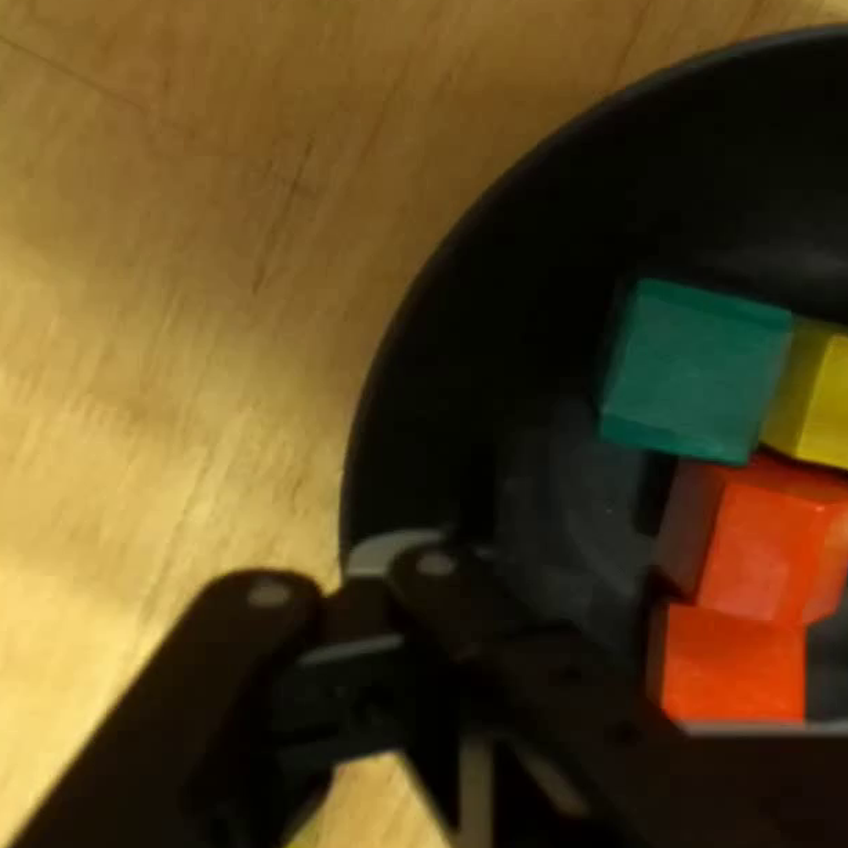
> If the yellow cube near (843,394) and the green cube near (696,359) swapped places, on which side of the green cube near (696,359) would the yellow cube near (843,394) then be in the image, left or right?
left
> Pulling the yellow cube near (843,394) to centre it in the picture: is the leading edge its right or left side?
left
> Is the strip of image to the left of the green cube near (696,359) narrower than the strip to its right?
no
